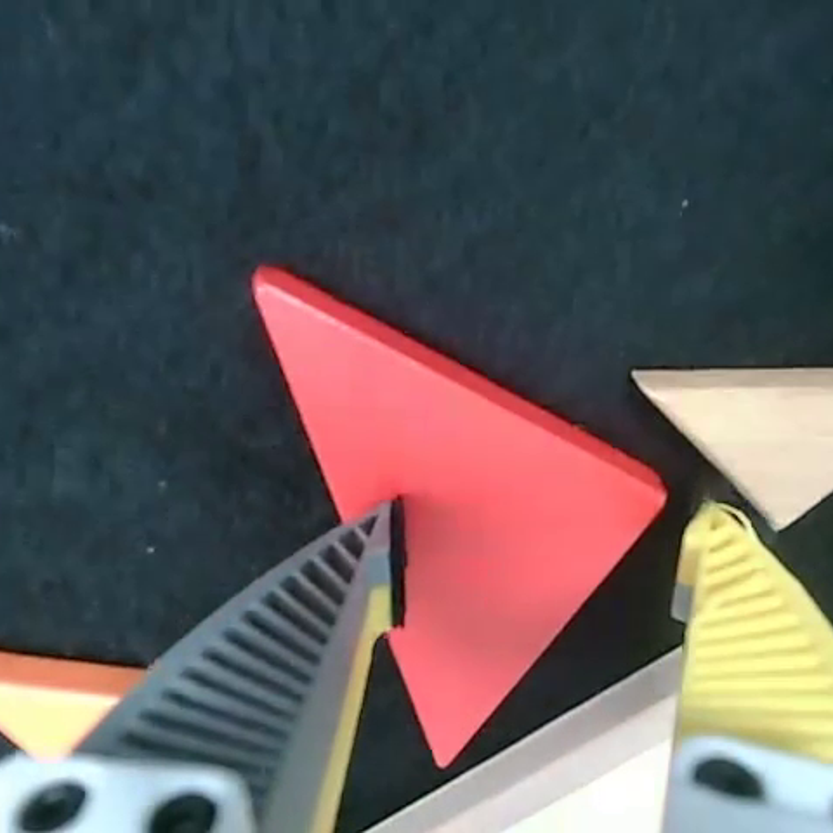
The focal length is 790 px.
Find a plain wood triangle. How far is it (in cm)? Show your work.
Location: (799, 426)
Opposite edges: (803, 369), (805, 515)
Size in pixels = sqrt((805 - 803)^2 + (515 - 369)^2) = 146 px
Actual size: about 2.3 cm
Depth = focal length * actual size / size in pixels = 790 * 2.3 / 146 = 12.4 cm
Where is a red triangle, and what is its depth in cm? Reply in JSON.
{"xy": [460, 459], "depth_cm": 11.7}
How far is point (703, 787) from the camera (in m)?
0.074
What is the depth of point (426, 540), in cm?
12.4
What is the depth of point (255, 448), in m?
0.117
